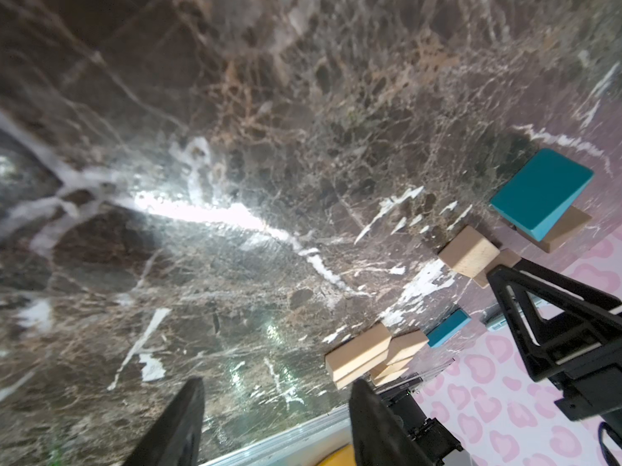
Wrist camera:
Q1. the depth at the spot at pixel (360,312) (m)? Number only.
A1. 0.220

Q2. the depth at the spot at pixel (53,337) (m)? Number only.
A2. 0.086

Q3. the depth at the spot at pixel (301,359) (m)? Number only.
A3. 0.220

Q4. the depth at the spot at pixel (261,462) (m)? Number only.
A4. 0.390

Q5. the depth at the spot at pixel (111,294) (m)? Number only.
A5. 0.088

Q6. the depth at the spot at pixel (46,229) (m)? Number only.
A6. 0.065

